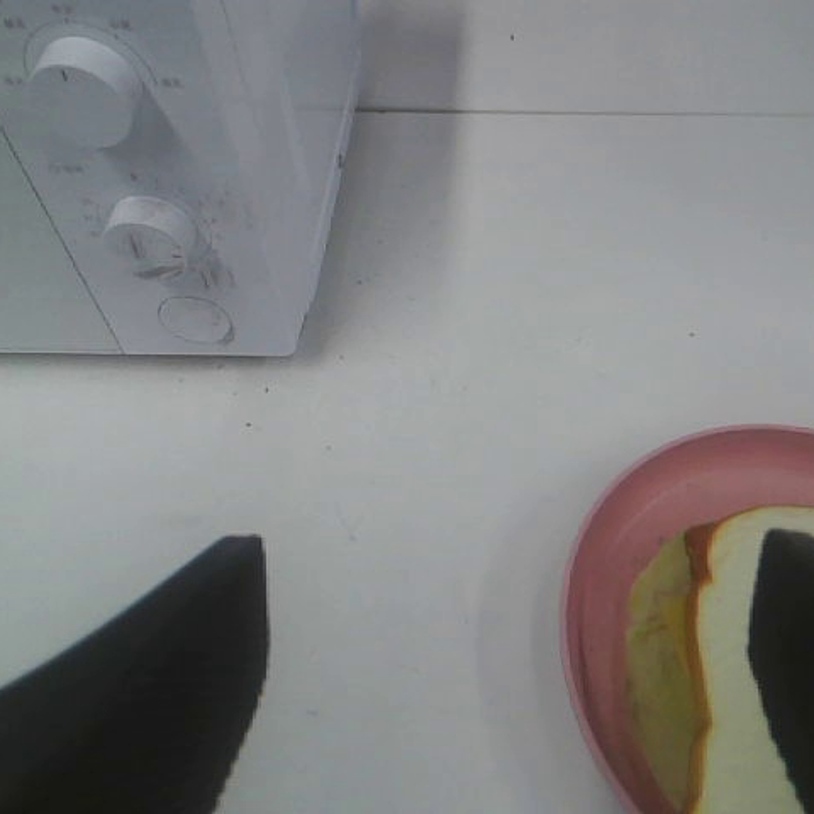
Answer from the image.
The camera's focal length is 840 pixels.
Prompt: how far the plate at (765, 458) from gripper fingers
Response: The plate at (765, 458) is 32.7 cm away.

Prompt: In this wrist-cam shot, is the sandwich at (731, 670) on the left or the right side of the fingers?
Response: Confirmed: right.

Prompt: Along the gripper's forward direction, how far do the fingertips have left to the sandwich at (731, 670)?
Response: About 15.8 cm, forward only.

